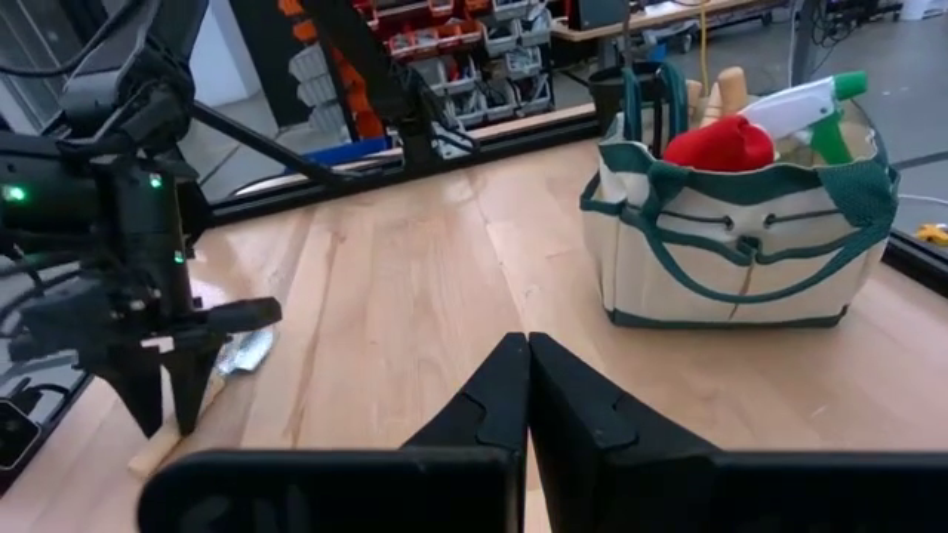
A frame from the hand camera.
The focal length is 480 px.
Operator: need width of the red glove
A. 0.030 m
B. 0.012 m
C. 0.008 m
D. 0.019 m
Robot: A
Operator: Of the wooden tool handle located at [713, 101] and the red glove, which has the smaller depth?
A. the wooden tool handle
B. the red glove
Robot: B
